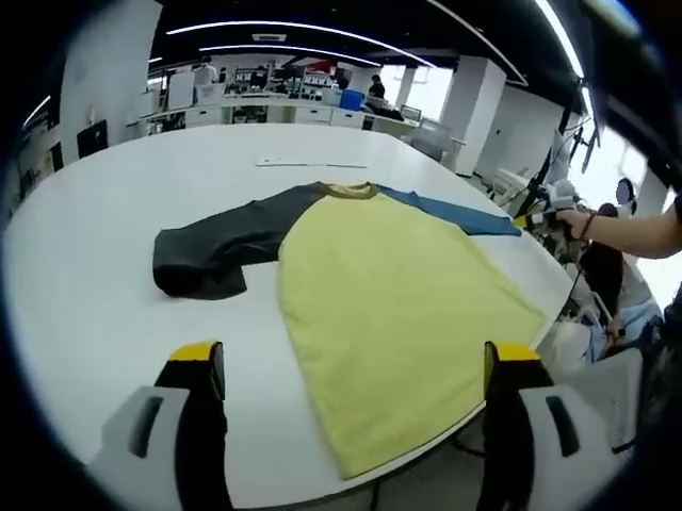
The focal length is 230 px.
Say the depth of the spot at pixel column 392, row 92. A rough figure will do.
Roughly 211 inches

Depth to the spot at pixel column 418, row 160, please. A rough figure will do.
Roughly 32 inches

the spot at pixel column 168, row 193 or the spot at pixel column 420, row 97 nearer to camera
The spot at pixel column 168, row 193

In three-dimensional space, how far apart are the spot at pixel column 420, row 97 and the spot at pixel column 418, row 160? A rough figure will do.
Roughly 217 inches

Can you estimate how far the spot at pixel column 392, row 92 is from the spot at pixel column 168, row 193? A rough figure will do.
Roughly 274 inches

